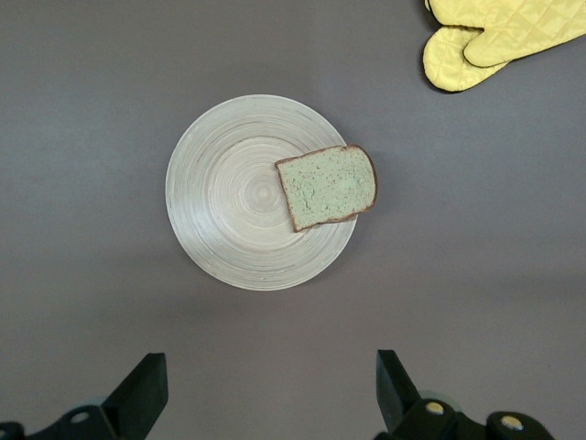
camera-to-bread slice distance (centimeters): 53.2
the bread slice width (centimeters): 14.0
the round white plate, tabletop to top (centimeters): 3.6
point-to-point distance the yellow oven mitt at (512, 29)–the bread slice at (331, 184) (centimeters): 34.9
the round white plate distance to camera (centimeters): 58.2
